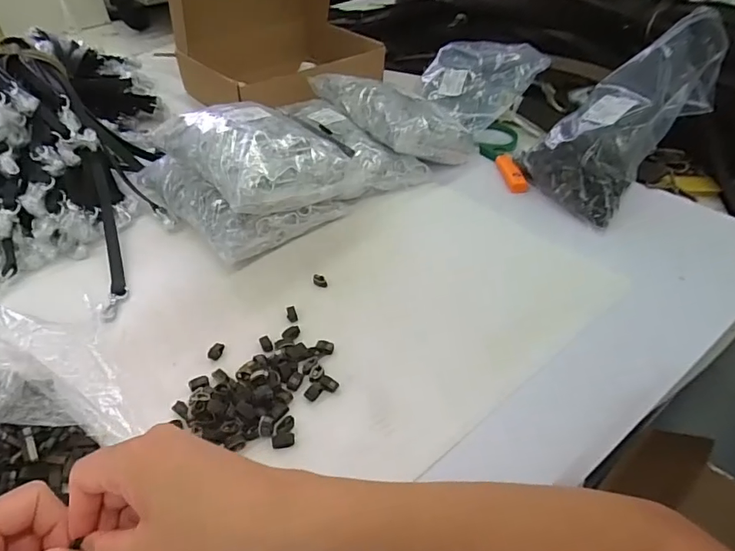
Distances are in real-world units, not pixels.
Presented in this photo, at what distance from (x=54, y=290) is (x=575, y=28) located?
90.5 cm

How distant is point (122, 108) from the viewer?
834mm

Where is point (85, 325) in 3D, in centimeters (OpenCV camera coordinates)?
(-30.3, 5.4, 48.8)

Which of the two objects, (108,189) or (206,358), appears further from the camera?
(108,189)

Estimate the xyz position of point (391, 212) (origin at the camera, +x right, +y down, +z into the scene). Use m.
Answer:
(0.030, -0.082, 0.633)

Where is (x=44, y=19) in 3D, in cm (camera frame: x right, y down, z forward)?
(-89.1, -70.5, 124.1)

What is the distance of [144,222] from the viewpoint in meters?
0.636

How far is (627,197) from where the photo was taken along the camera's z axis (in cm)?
65.7

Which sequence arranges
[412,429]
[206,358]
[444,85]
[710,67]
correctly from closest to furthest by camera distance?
[412,429] < [206,358] < [710,67] < [444,85]

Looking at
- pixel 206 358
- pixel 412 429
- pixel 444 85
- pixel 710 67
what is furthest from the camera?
pixel 444 85

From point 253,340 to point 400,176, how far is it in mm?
325

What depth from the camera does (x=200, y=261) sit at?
58.4cm

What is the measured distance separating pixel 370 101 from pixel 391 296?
34.2 centimetres

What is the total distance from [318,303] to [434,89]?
0.523 meters

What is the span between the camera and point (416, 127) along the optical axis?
663 mm

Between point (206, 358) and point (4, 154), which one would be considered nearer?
point (206, 358)

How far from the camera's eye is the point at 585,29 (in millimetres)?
834

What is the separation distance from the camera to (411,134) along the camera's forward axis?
65.4cm

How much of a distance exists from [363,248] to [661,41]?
0.434 meters

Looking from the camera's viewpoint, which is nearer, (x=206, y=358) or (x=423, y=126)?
(x=206, y=358)

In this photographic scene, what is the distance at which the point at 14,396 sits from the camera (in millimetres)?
380

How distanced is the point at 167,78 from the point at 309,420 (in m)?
0.939

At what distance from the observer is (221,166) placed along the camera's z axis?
1.750 feet
